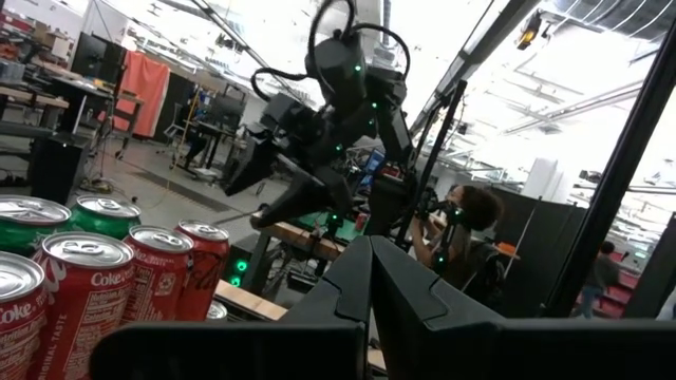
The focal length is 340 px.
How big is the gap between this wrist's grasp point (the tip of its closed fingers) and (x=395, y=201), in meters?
0.565

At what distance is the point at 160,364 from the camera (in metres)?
0.036

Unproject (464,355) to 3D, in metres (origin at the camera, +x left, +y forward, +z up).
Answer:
(-0.016, 0.044, -0.021)

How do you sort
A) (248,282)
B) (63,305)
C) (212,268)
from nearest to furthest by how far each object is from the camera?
(63,305) → (212,268) → (248,282)

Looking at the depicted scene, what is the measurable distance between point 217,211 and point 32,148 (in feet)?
6.163

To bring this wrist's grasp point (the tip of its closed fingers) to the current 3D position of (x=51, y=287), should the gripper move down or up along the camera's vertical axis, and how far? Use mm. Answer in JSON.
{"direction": "down", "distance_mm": 40}

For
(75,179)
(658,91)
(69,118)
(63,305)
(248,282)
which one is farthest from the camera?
(69,118)

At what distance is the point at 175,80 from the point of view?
516.9cm

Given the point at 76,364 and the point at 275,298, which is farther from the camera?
the point at 275,298

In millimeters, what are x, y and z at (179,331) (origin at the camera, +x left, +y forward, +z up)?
(16, 35, -14)

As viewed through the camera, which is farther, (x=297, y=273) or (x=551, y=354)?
(x=297, y=273)

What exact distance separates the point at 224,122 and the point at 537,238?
14.698 feet

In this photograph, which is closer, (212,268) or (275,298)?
(212,268)

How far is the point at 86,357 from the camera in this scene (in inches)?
9.22

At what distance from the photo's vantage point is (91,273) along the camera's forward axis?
221mm

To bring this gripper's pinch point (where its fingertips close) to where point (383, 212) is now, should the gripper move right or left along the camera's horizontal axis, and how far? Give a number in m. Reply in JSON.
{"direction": "right", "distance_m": 0.076}

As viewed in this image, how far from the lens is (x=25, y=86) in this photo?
287.4cm

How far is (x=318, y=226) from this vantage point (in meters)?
1.871

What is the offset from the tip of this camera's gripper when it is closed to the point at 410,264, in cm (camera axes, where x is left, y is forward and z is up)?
(-0.7, -2.7, 0.2)

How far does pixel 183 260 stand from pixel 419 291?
276 mm

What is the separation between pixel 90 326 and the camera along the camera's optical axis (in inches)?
8.97

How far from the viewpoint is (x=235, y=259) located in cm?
219.0

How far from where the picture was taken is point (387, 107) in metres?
0.470

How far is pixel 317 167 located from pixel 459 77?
9.162 feet

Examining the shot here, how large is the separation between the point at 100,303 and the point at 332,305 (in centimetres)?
23.6

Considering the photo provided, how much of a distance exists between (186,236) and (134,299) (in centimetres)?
6.8

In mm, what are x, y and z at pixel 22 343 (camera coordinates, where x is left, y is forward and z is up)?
(168, 180, -80)
